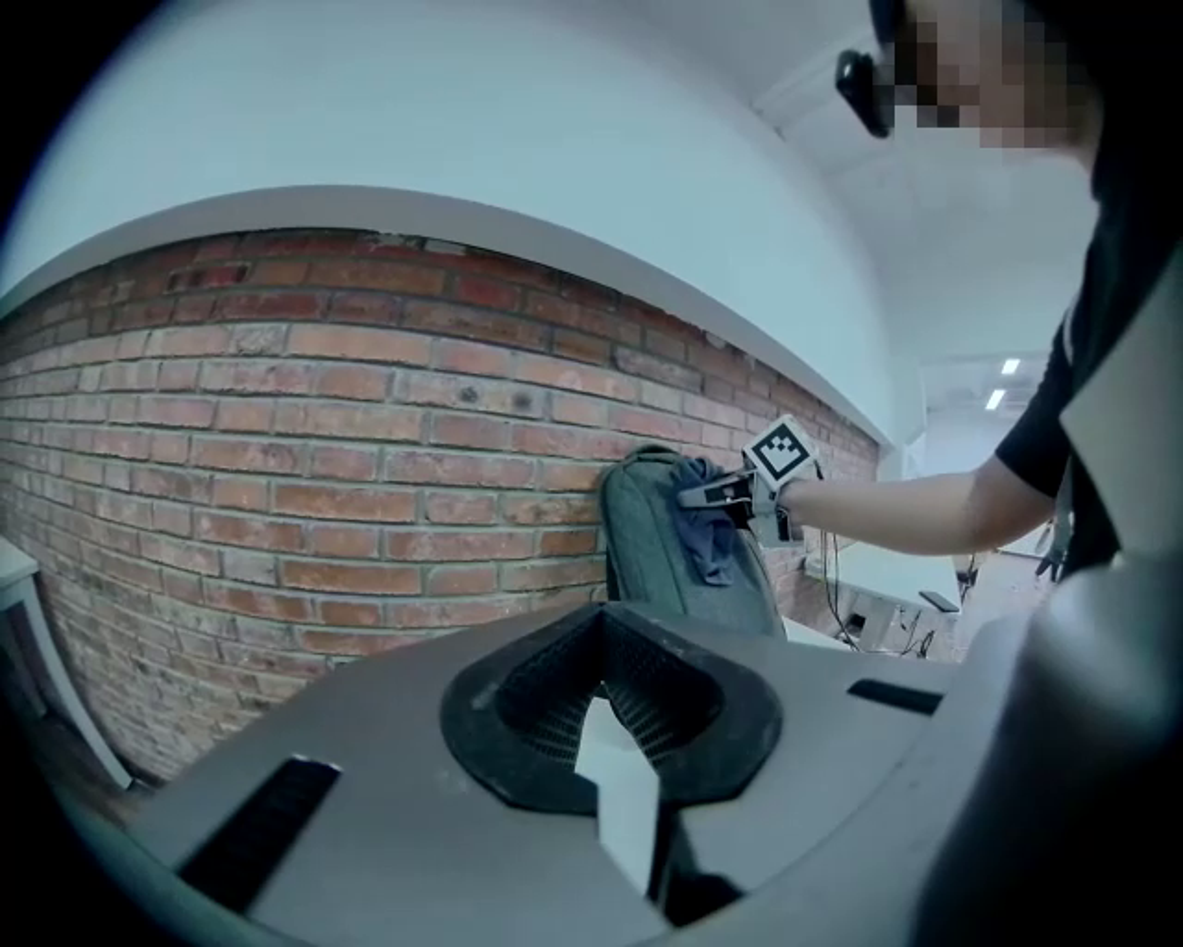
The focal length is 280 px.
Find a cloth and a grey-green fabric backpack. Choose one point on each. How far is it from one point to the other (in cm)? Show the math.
Cloth: pixel (705, 531), depth ≈ 37.4 cm
Grey-green fabric backpack: pixel (651, 566), depth ≈ 33.9 cm
Difference in the image plane ≈ 9.1 cm
Depth difference = 37.4 − 33.9 = 3.5 cm
Total distance = √(difference in the image plane² + depth difference²) = √(9.1² + 3.5²) = 9.7 cm
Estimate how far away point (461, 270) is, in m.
0.37
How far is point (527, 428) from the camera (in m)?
0.44
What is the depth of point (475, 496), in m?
0.41
